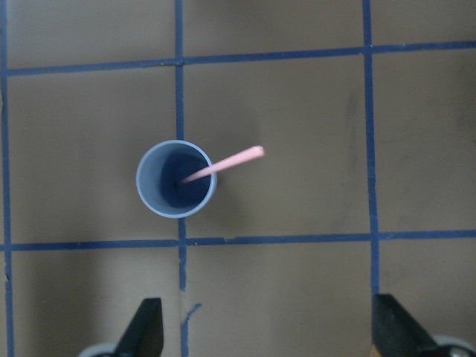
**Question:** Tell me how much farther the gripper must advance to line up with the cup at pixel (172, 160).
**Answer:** Still 26.3cm.

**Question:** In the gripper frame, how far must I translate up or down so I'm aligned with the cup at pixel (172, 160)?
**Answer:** Nudge it 5.6cm up.

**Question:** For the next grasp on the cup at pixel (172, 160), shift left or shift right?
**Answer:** I'm going with left.

